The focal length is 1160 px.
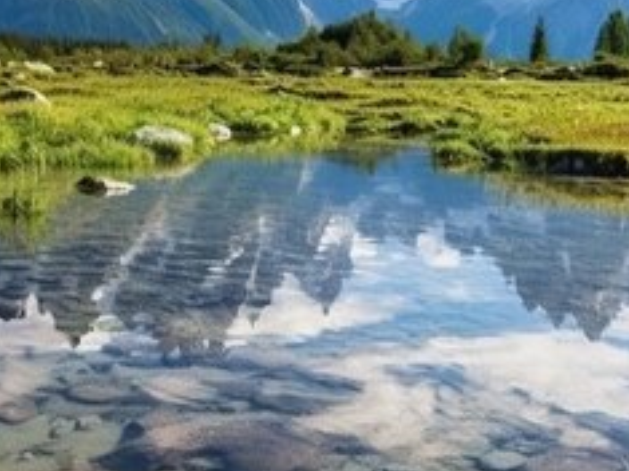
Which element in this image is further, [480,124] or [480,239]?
[480,124]

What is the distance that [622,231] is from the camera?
2397 centimetres

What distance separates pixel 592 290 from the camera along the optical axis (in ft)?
57.9

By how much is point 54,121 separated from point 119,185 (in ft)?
40.9

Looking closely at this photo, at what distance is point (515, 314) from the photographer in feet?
51.8

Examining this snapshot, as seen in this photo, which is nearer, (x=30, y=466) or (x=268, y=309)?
(x=30, y=466)

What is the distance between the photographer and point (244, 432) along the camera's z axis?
10348mm

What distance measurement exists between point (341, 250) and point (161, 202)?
6414 mm

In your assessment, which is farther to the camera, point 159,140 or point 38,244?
point 159,140

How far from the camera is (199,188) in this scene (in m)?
29.3

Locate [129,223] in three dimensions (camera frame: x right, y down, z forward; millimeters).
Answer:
(-3570, -238, 22381)

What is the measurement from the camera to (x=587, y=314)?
15.9 meters

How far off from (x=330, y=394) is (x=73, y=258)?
7.85 meters

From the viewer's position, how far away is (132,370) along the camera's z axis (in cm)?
1214

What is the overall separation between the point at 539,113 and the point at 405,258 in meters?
39.4

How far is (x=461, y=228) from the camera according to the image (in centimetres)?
2424

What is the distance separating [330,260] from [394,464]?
1037 cm

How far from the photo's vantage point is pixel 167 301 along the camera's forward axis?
15.7 metres

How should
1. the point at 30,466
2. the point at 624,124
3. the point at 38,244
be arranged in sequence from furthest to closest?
the point at 624,124 → the point at 38,244 → the point at 30,466

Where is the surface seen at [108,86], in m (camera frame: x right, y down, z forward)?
(-13.59, -9.78, 75.74)

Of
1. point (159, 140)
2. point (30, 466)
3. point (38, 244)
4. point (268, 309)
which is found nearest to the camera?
point (30, 466)

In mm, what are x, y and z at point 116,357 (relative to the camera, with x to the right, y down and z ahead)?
(-2151, 1312, 12661)

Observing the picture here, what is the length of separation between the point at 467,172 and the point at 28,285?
77.6 ft
